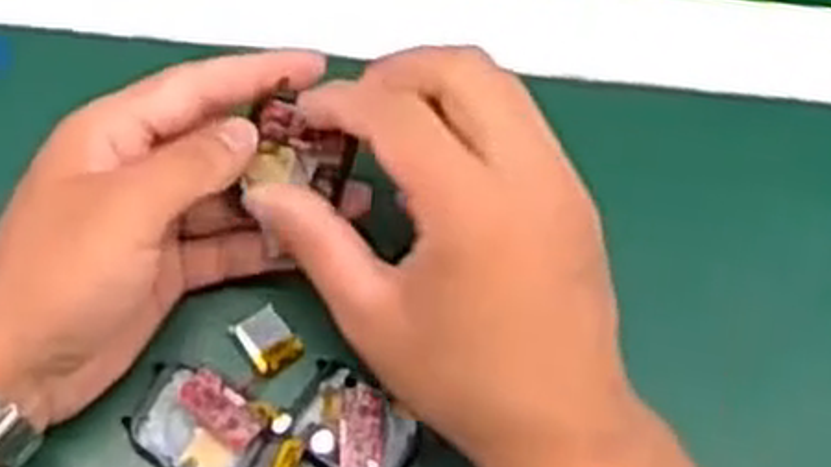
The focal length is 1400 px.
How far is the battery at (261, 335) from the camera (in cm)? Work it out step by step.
Opposite edges: (251, 314), (285, 367)
Physical size ≈ 2.3 cm
Apparent size = √((285 - 251)² + (367 - 314)²) = 63 px
Depth = focal length × physical size / apparent size = 1400 × 2.3 / 63 = 51.1 cm
